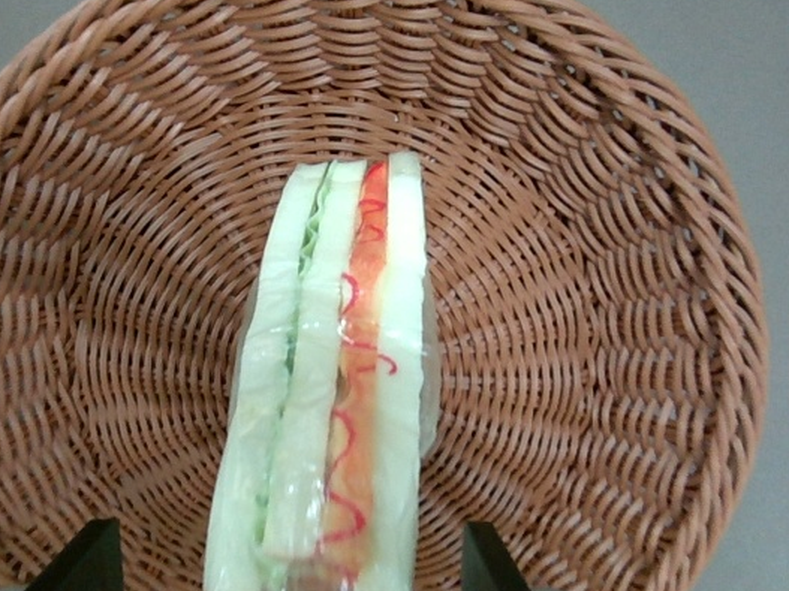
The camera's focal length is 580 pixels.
by how far is the reddish-brown wicker basket located at x=98, y=217 above or below the gripper axis in the wrist cam image

Up 9.0 centimetres.

Which way should the end effector shift to line up with the reddish-brown wicker basket located at x=98, y=217, left or right?

Left.

Along the line the hand is pointing, how far ahead of the fingertips does the reddish-brown wicker basket located at x=98, y=217 lie?

8.3 centimetres.

